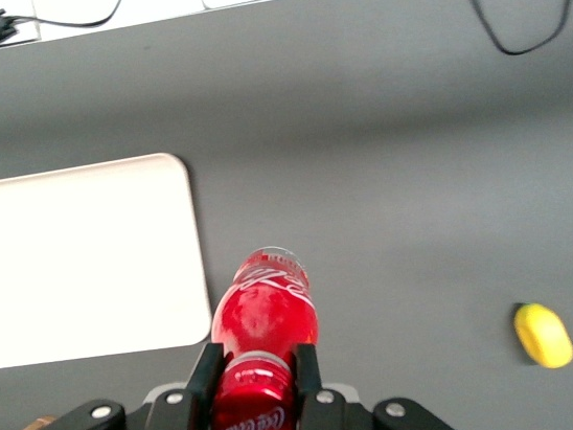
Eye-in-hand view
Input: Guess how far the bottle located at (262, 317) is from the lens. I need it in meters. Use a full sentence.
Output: Seen from the camera, the bottle located at (262, 317) lies at a depth of 0.156 meters.
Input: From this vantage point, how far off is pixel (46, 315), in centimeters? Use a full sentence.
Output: The estimated depth of pixel (46, 315) from the camera is 55.7 centimeters.
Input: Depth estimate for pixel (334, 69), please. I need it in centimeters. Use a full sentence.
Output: The depth of pixel (334, 69) is 53.0 centimeters.
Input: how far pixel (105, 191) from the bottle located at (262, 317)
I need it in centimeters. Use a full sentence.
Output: The distance of pixel (105, 191) from the bottle located at (262, 317) is about 46.3 centimeters.
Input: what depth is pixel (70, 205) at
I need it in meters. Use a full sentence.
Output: Pixel (70, 205) sits 0.549 meters from the camera.
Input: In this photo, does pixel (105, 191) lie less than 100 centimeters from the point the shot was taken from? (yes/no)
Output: yes
